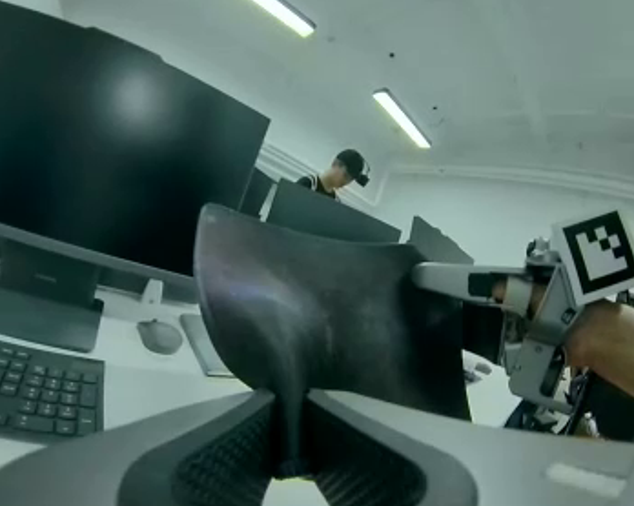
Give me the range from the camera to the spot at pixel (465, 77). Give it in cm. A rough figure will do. 274 cm
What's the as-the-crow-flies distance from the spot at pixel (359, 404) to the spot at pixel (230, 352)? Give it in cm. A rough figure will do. 6 cm
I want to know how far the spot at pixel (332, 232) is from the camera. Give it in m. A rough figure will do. 1.09 m
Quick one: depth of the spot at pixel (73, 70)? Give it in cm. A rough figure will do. 25 cm
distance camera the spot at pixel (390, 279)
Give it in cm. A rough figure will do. 23 cm
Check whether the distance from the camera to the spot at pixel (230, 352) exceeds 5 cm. yes
